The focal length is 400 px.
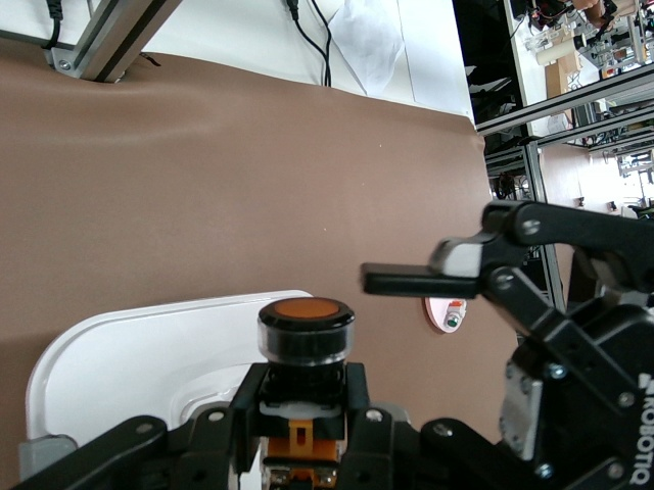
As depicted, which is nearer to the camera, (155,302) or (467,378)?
(155,302)

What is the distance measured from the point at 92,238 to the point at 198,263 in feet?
0.454

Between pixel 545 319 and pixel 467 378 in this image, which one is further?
pixel 467 378

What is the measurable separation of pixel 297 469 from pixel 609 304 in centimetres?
15.4

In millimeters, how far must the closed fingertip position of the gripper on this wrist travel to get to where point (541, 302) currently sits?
113

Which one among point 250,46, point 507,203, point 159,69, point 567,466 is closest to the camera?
point 567,466

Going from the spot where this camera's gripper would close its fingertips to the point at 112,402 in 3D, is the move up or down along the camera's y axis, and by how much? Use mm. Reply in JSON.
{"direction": "down", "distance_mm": 66}

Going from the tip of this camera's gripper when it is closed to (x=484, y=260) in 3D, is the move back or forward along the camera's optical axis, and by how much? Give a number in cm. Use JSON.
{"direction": "forward", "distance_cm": 2.1}

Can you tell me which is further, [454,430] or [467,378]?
[467,378]

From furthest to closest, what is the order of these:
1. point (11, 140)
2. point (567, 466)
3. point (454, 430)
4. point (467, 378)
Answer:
point (467, 378) → point (11, 140) → point (567, 466) → point (454, 430)

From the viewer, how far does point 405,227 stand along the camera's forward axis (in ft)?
3.094

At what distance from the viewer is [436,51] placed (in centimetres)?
119.4

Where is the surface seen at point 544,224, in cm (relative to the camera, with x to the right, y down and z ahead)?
(9.8, -1.2, 18.0)

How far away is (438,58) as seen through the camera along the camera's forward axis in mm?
1199

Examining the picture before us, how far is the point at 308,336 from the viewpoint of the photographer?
129 mm

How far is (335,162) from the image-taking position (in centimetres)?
79.5

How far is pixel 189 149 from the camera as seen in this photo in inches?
22.55

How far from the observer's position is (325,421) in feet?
0.427

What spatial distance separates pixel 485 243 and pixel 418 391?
0.799 meters

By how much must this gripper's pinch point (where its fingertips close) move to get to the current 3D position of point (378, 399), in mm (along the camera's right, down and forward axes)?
(109, 243, 638)

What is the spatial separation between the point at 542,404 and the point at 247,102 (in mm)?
625

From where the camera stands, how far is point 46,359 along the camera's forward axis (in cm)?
30.4

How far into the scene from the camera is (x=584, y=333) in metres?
0.164

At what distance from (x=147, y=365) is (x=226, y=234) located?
0.915ft

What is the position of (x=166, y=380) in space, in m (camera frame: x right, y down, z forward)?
(-0.151, 0.120, 0.361)

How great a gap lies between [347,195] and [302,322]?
0.691m

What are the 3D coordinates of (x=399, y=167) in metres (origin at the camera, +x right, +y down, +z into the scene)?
(0.166, -0.197, 0.956)
